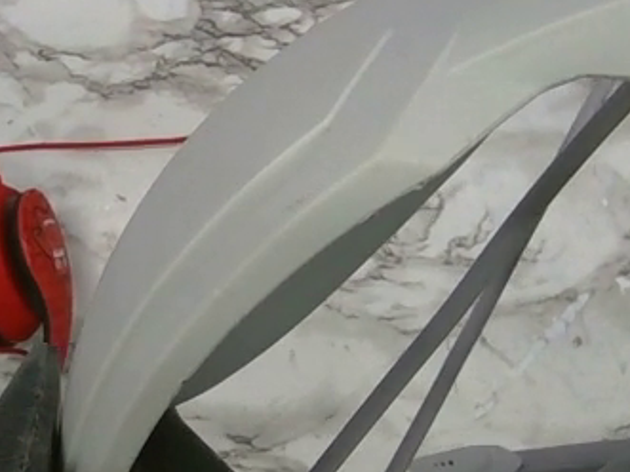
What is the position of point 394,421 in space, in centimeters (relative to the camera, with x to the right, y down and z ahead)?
(4.0, 10.0, 45.9)

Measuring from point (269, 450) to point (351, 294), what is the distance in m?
0.096

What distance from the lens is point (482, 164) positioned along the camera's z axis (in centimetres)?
47.5

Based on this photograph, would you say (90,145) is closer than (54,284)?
No

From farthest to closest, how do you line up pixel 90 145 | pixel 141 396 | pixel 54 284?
pixel 90 145, pixel 54 284, pixel 141 396

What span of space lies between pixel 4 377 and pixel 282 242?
0.407 meters

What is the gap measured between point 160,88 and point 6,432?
39.4cm

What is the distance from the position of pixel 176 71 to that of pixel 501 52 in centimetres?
40.2

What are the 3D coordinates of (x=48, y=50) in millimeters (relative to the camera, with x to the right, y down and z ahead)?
(-156, -110, 466)

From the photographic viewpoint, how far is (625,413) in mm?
466

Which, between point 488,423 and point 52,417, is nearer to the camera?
point 52,417

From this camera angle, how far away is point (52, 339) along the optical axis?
39.7 centimetres

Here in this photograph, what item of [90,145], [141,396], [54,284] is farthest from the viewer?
[90,145]

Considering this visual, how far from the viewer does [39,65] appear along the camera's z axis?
46.4 cm

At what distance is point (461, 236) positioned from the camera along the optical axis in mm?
470

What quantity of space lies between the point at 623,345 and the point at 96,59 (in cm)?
32.5

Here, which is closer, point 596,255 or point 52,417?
point 52,417

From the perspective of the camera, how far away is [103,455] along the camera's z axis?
0.086m

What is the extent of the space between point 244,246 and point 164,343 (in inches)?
0.54

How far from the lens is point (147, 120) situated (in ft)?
1.526

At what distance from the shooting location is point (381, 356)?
1.512ft

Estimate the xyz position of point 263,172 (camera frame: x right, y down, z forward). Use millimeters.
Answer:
(-6, -7, 90)

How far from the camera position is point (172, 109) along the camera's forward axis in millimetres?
467
